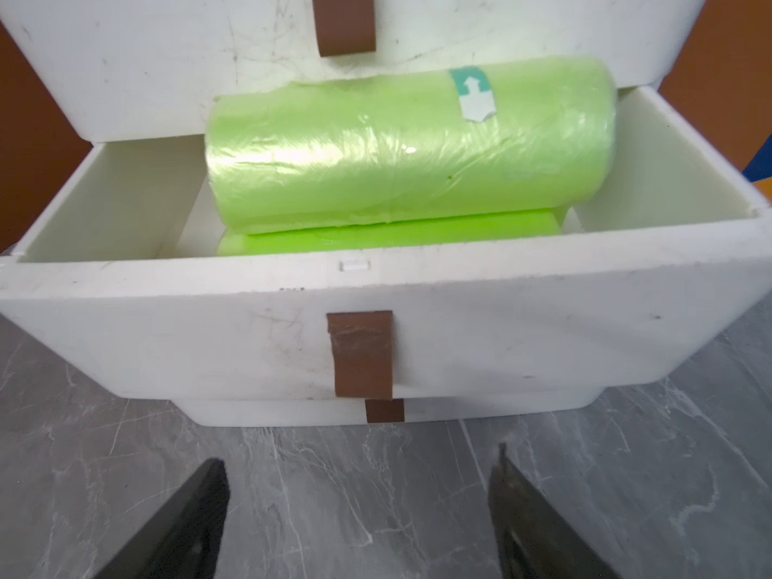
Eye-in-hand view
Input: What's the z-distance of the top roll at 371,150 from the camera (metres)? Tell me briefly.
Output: From the lens, the top roll at 371,150 is about 0.118 m away.
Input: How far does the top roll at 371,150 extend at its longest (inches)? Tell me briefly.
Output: The span of the top roll at 371,150 along its longest direction is 5.2 in.
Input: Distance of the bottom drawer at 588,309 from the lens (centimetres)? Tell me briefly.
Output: The bottom drawer at 588,309 is at a depth of 11.5 cm.
